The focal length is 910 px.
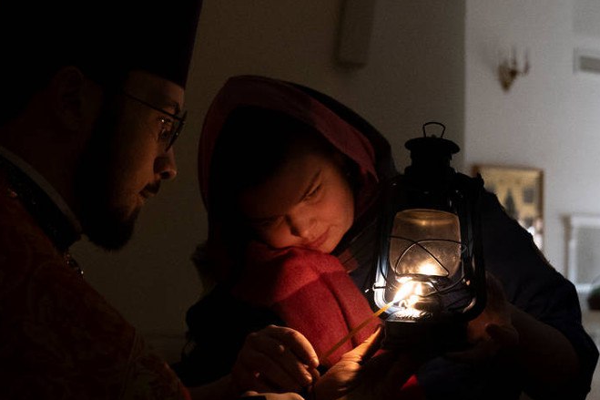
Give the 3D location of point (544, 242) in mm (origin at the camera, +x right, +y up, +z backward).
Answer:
(3963, -695, -14757)

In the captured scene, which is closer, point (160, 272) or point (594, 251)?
point (160, 272)

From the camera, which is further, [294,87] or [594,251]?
[594,251]

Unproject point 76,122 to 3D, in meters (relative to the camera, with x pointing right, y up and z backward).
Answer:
(-0.34, 0.12, -1.39)

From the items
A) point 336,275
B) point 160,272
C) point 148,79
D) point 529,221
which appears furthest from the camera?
point 529,221

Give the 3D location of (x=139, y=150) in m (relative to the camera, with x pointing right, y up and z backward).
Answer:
(-0.25, 0.08, -1.42)

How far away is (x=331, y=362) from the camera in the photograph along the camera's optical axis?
1614 mm

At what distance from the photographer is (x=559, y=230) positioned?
15.0m

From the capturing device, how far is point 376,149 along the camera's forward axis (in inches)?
71.2

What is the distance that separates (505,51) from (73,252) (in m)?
12.4

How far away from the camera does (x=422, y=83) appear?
4.07m

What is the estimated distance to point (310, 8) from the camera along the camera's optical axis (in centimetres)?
371

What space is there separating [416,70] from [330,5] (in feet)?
1.74

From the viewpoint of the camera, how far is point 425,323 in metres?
1.39

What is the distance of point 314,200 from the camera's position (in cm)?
170

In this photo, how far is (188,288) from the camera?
3.42 metres

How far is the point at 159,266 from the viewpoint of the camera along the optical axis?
3.35 metres

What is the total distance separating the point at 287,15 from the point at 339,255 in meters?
2.01

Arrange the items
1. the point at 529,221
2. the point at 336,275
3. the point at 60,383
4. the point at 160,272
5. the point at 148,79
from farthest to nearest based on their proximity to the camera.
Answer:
the point at 529,221 > the point at 160,272 > the point at 336,275 > the point at 148,79 > the point at 60,383

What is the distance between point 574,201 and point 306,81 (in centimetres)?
1229

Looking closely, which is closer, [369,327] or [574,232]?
[369,327]

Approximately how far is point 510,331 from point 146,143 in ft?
2.19

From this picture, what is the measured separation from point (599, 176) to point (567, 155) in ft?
2.60
